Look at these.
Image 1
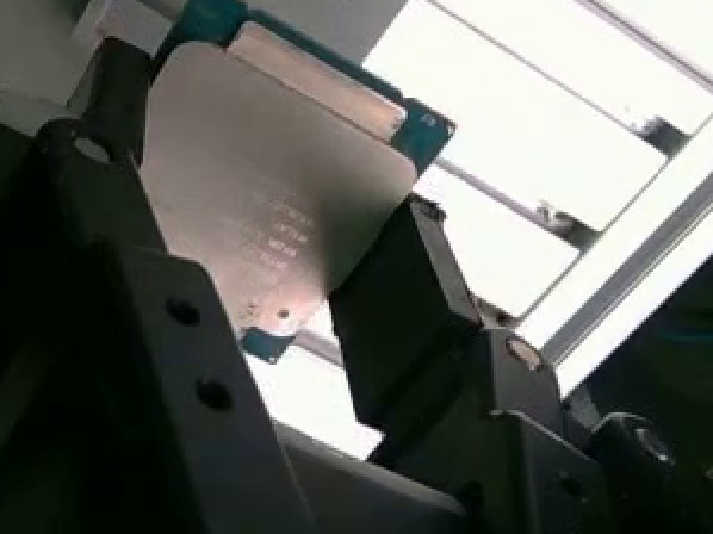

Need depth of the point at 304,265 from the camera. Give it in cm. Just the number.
15.0

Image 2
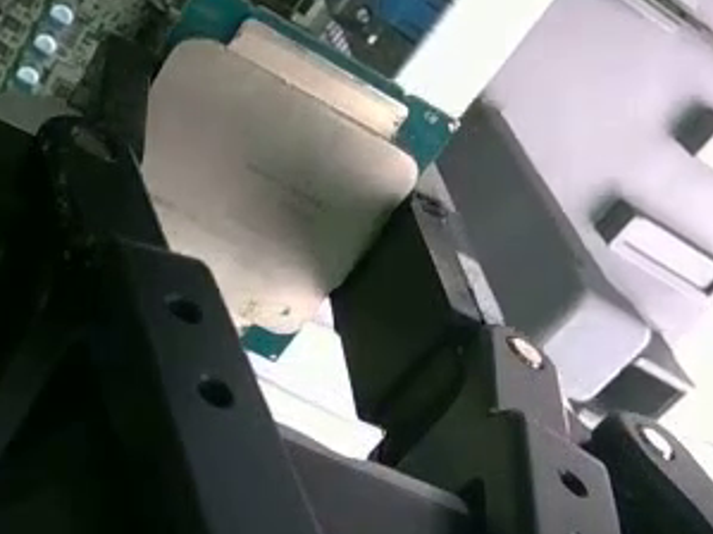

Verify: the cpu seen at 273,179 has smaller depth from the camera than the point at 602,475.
No

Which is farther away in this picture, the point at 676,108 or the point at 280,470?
point at 676,108

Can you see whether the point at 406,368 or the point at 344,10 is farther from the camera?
point at 344,10

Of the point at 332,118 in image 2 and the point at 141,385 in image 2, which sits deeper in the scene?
point at 332,118 in image 2

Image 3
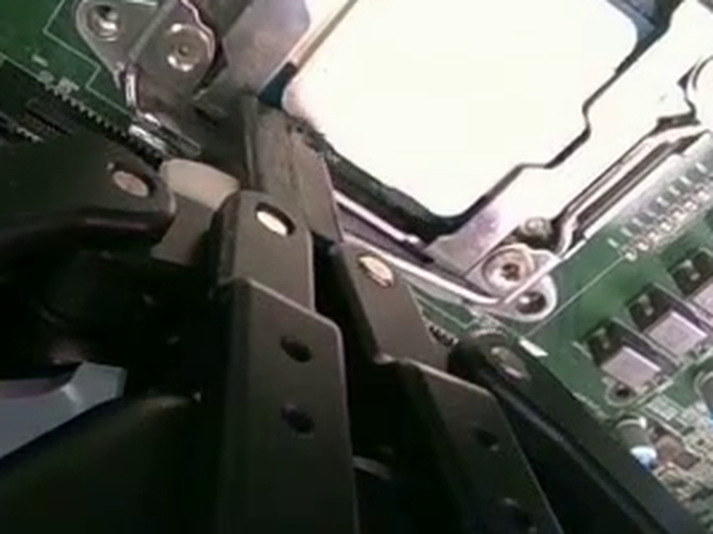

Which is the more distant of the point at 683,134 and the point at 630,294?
point at 630,294

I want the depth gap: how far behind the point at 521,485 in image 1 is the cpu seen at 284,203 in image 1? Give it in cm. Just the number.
4.8

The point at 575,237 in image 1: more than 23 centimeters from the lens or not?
Yes

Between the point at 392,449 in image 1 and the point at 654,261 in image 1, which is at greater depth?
point at 654,261 in image 1

